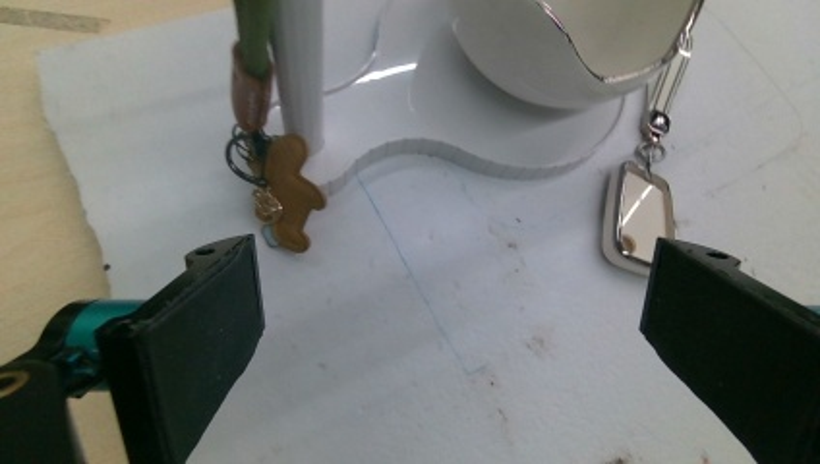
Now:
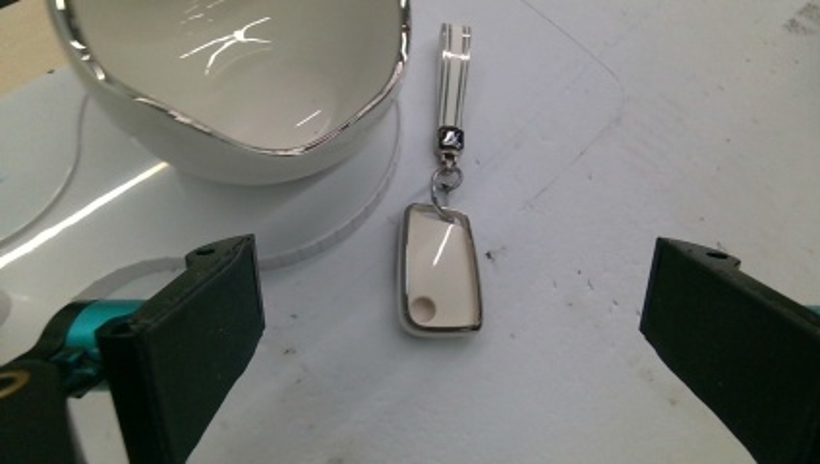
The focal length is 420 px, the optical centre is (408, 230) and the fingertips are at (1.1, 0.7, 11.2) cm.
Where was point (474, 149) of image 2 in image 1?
[673, 136]
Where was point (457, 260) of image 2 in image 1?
[657, 215]
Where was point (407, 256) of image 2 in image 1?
[621, 200]
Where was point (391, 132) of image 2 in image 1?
[618, 102]
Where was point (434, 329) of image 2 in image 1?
[634, 260]
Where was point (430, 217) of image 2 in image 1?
[638, 177]
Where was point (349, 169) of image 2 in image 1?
[582, 118]
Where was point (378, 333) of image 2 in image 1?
[581, 254]
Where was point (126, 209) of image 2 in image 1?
[415, 83]
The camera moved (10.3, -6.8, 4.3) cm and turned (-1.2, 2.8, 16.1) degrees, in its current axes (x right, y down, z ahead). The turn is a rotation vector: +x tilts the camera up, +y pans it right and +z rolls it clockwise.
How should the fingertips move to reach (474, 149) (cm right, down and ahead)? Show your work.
In image 1: (673, 136)
Lens distortion: small
Corrected for the turn = (673, 136) rotated by (1.2, -2.8, -16.1) degrees = (611, 64)
Parallax in x = 611 − 474 = 137 px
Pixels from centre = 611 − 408 = 203 px
Depth = (focal length × move right − pixels from centre × move ahead) / parallax = (420 × 10.3 − 203 × 4.3) / 137 = (4326 − 872.9) / 137 = 3453.1 / 137 = 25.2 cm
Right of the camera = (x − centre x) × depth / focal length = (474 − 408) × 25.2 / 420 = 4.0 cm
Down from the camera = (y − centre y) × depth / focal length = (149 − 230) × 25.2 / 420 = -4.9 cm
From the fingertips = (right, down, depth) − fingertips = (4.0, -4.9, 25.2) − (1.1, 0.7, 11.2) = (2.9, -5.6, 14.0) cm
Between the fingers? no
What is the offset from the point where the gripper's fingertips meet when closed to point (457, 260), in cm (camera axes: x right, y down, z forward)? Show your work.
In image 1: (657, 215)
Lens distortion: small
Corrected for the turn = (657, 215) rotated by (1.2, -2.8, -16.1) degrees = (616, 143)
Parallax in x = 616 − 457 = 159 px
Pixels from centre = 616 − 408 = 208 px
Depth = (focal length × move right − pixels from centre × move ahead) / parallax = (420 × 10.3 − 208 × 4.3) / 159 = (4326 − 894.4) / 159 = 3431.6 / 159 = 21.6 cm
Right of the camera = (x − centre x) × depth / focal length = (457 − 408) × 21.6 / 420 = 2.5 cm
Down from the camera = (y − centre y) × depth / focal length = (260 − 230) × 21.6 / 420 = 1.5 cm
From the fingertips = (right, down, depth) − fingertips = (2.5, 1.5, 21.6) − (1.1, 0.7, 11.2) = (1.4, 0.8, 10.4) cm
Between the fingers? no
